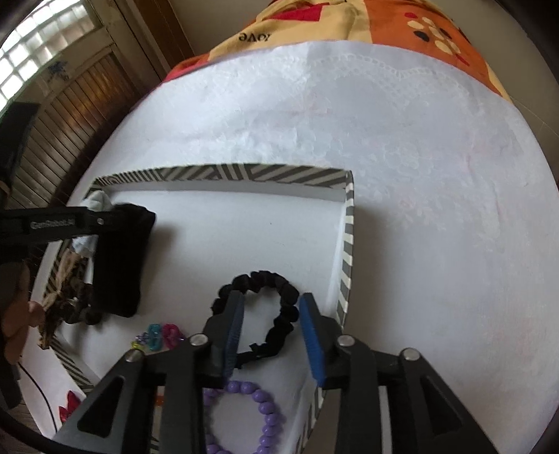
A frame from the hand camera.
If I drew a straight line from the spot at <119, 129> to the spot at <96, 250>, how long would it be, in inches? About 14.1 inches apart.
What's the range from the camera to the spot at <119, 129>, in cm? About 35.4 centimeters from the camera.
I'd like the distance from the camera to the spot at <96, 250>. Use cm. I'd say 15.2 centimeters.
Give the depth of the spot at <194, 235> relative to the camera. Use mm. Its depth is about 184 millimeters.
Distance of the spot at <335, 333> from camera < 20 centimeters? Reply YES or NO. YES
